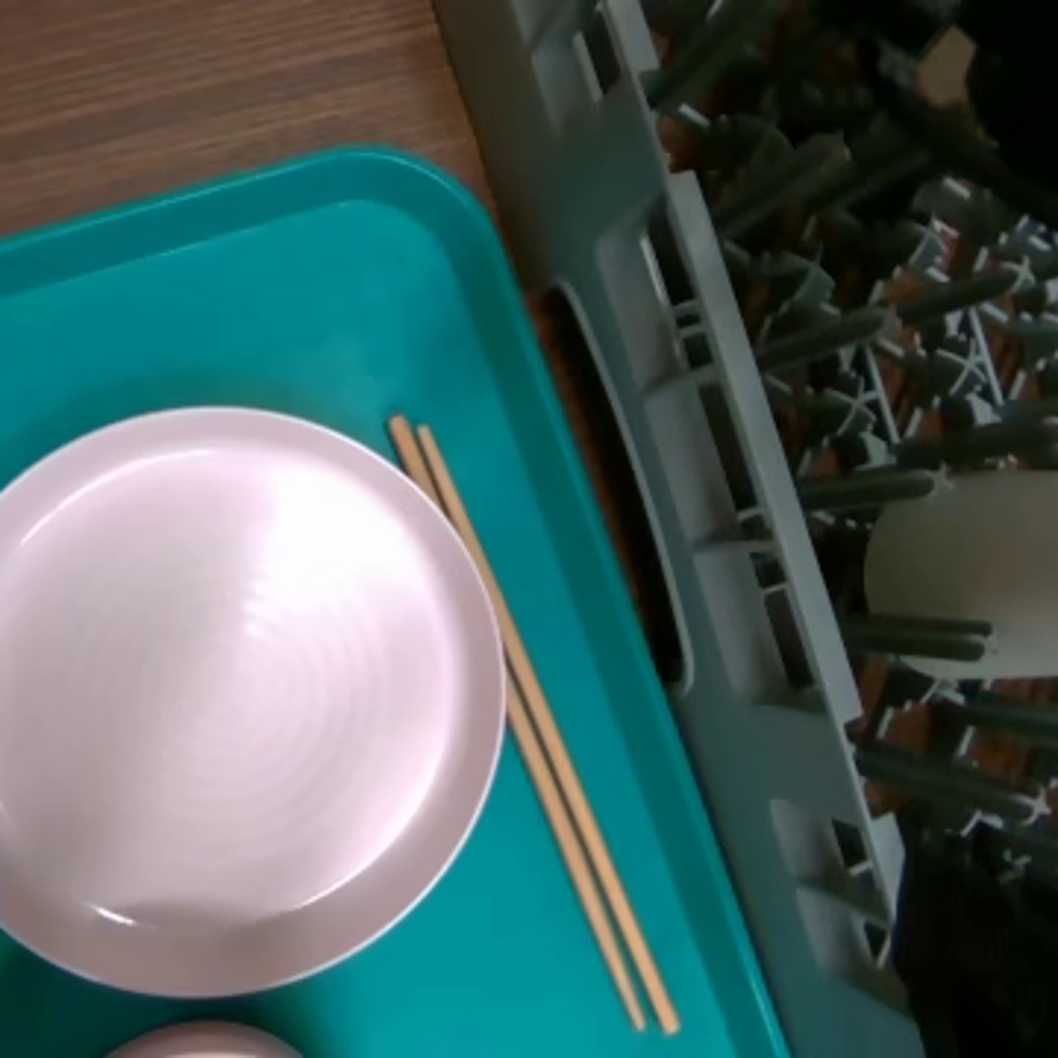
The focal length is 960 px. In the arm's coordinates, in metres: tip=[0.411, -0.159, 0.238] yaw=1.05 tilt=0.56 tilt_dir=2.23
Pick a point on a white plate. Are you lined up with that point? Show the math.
White plate: pixel (204, 709)
Going straight down, the gripper lands at: (279, 671)
Offset right in the image ≈ -0.025 m
Offset up in the image ≈ -0.013 m
Image right, in the arm's axes = (cos(yaw), sin(yaw)) = (cos(1.05), sin(1.05)) = (0.498, 0.867)
Image up, in the arm's axes = (-sin(yaw), cos(yaw)) = (-0.867, 0.498)
Move = offset right · image right + offset up · image up = -0.025 · (0.498, 0.867) + (-0.013) · (-0.867, 0.498) = (-0.001, -0.028) m
New position = tip + move = (0.411, -0.159) + (-0.001, -0.028) = (0.410, -0.187) m
Distance to move = √((-0.001)² + (-0.028)²) = 0.028 m
Lined up (within 0.02 m)? 0.028 ≥ 0.02, so no
